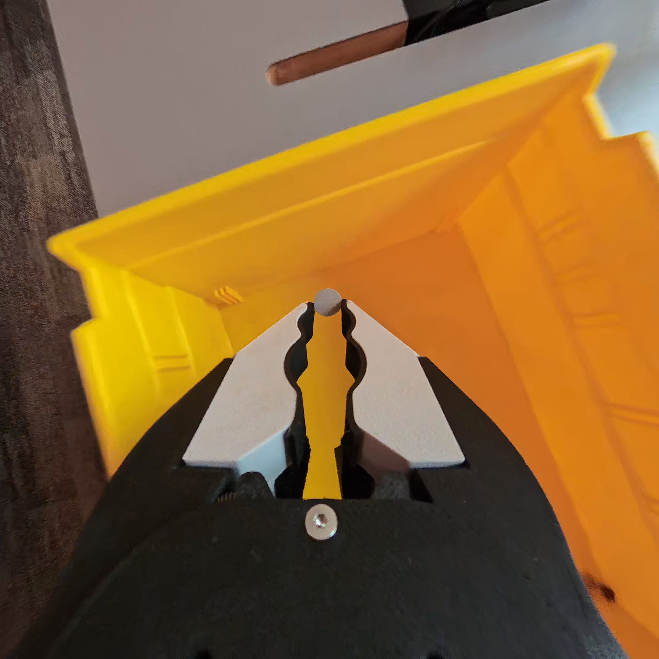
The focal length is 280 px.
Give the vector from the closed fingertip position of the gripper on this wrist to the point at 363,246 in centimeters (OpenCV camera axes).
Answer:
(2.3, -4.1, 3.2)

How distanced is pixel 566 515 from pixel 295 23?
15.81 inches

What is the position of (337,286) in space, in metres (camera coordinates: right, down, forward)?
(0.006, -0.030, 0.196)

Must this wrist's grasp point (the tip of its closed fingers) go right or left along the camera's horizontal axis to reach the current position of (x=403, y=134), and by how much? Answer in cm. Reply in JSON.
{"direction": "right", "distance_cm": 2.8}

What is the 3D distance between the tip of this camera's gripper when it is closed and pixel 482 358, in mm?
117

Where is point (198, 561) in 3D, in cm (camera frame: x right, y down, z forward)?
(-2.2, 3.8, 4.6)

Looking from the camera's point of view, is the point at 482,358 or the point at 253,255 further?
the point at 482,358

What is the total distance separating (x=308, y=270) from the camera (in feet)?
0.629

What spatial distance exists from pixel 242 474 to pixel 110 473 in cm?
6.4

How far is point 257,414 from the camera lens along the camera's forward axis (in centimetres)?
7.5

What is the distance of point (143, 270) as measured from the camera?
128 millimetres

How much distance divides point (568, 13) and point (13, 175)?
5.143 feet

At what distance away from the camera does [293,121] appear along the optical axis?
0.686 ft

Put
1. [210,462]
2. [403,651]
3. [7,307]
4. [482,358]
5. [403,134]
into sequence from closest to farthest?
1. [403,651]
2. [210,462]
3. [403,134]
4. [482,358]
5. [7,307]

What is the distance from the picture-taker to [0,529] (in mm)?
903

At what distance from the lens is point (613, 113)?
7.87 inches

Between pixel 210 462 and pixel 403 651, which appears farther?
pixel 210 462

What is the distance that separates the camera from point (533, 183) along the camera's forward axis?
135 millimetres

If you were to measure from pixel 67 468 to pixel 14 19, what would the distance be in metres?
1.666

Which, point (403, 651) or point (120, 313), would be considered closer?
point (403, 651)

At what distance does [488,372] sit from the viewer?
0.188 m

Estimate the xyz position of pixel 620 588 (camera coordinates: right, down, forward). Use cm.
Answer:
(16.7, 14.9, 15.9)

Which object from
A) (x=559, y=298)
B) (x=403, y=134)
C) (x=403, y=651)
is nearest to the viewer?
(x=403, y=651)

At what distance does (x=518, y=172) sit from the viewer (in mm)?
140

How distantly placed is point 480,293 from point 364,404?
15.6 cm

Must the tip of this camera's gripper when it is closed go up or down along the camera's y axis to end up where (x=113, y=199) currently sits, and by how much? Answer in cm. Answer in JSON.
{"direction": "up", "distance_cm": 8.4}
